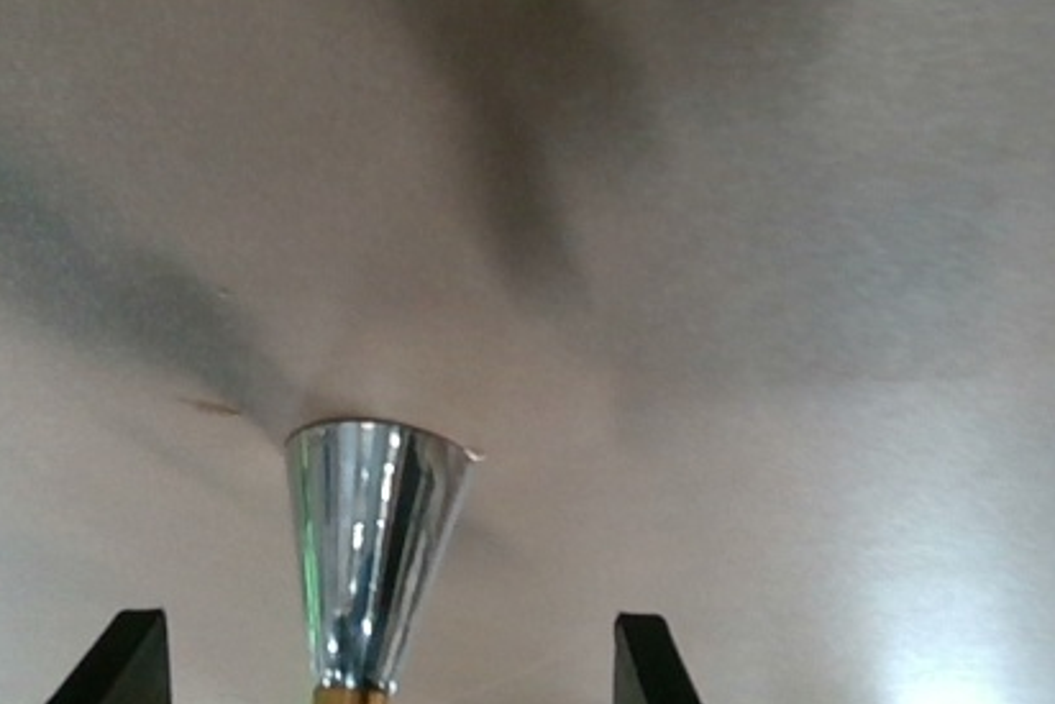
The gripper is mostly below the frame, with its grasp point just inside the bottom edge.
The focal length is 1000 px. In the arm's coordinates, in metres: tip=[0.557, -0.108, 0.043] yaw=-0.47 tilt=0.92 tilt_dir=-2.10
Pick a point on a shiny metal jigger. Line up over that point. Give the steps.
Shiny metal jigger: pixel (370, 523)
Where the gripper would land: (414, 403)
Error right in the image ≈ -0.008 m
Error up in the image ≈ -0.019 m
Image right, in the arm's axes = (cos(yaw), sin(yaw)) = (cos(-0.47), sin(-0.47)) = (0.892, -0.453)
Image up, in the arm's axes = (-sin(yaw), cos(yaw)) = (0.453, 0.892)
Move = error right × image right + error up × image up = -0.008 × (0.892, -0.453) + (-0.019) × (0.453, 0.892) = (-0.016, -0.013) m
Goal = tip + move = (0.557, -0.108) + (-0.016, -0.013) = (0.541, -0.121) m
Distance to move = √((-0.016)² + (-0.013)²) = 0.021 m
Lined up before moving (within 0.02 m)? 0.021 ≥ 0.02, so no
